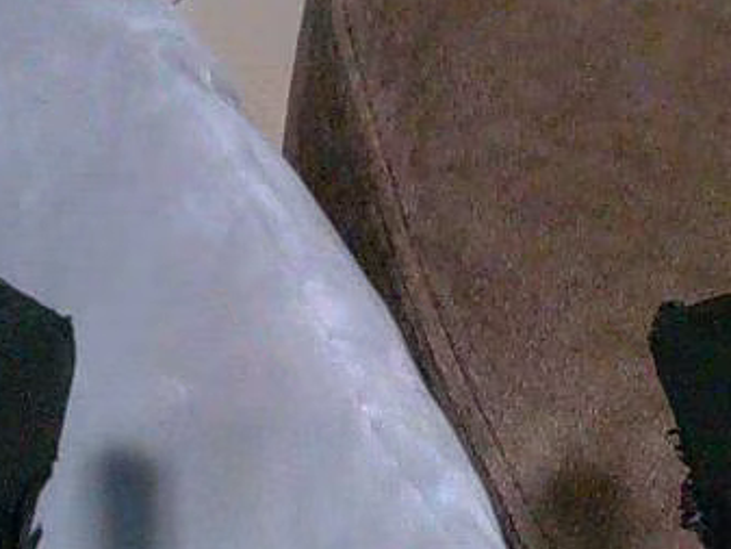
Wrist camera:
The camera depth at the spot at (x=244, y=159) is 19.8 cm.
As far as I can tell, the spot at (x=443, y=478) is 16.0 cm from the camera.
Along the camera's viewing axis, the spot at (x=391, y=261) is 19.9 cm out.
Relative to the camera, the spot at (x=560, y=16) sits at a depth of 21.6 cm.
The straight-line distance between the spot at (x=443, y=478) and the spot at (x=244, y=159) is 8.4 cm.
